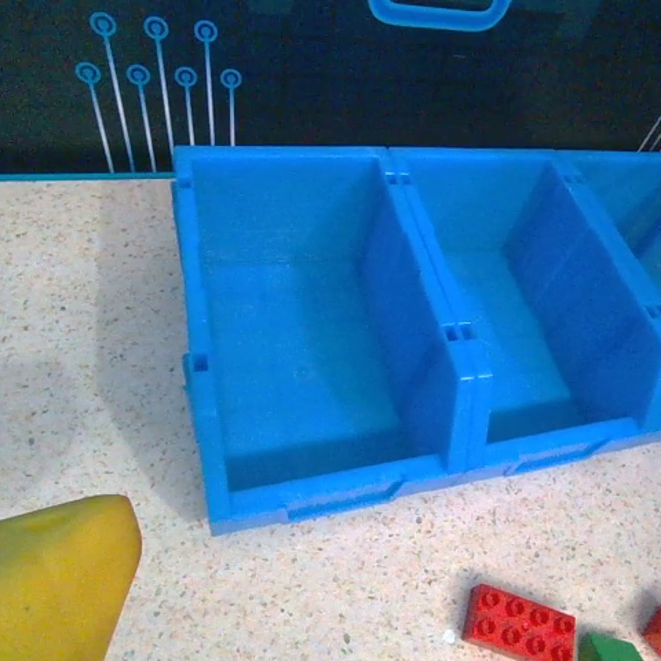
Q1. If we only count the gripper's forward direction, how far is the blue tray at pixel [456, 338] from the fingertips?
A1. approximately 8.4 inches

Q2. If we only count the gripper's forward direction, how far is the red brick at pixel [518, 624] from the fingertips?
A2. approximately 5.6 inches

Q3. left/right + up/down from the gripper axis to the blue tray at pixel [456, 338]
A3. right by 1.3 inches / down by 3.0 inches

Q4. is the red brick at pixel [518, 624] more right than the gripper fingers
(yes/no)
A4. yes

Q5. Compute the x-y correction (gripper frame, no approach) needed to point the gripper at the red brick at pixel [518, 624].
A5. right by 2.8 inches / down by 9.2 inches

